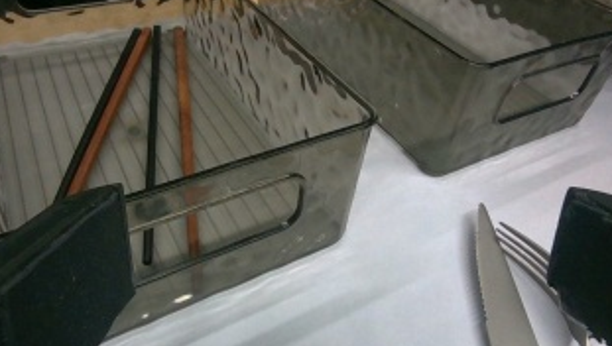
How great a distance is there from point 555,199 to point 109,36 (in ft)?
1.134

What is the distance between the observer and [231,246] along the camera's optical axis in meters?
0.175

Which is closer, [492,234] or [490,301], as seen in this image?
[490,301]

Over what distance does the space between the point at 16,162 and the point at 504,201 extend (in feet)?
0.931

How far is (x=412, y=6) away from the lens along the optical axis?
17.31 inches

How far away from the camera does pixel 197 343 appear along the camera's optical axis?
6.90 inches

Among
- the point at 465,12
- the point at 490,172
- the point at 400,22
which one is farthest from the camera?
the point at 465,12

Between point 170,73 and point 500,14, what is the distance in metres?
0.270

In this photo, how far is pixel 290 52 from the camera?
0.721ft

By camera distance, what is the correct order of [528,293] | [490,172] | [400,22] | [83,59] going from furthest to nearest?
[83,59]
[490,172]
[400,22]
[528,293]

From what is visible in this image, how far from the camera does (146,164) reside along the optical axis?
0.812 feet

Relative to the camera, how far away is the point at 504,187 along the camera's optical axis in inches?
10.32

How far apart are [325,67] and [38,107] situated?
20.1cm

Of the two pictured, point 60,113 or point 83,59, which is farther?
point 83,59

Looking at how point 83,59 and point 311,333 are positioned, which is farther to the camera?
point 83,59

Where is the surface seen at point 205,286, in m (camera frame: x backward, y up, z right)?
(-0.183, -0.049, -0.044)

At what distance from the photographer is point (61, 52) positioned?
1.074 ft

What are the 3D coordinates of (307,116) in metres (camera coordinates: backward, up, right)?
(-0.223, 0.029, 0.001)

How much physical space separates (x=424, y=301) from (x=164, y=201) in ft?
0.426

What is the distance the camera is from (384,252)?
21.9 centimetres

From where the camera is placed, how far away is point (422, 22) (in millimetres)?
426

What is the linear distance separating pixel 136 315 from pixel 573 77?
1.060 feet

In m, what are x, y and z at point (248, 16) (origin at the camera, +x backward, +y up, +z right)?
(-0.249, 0.090, -0.033)
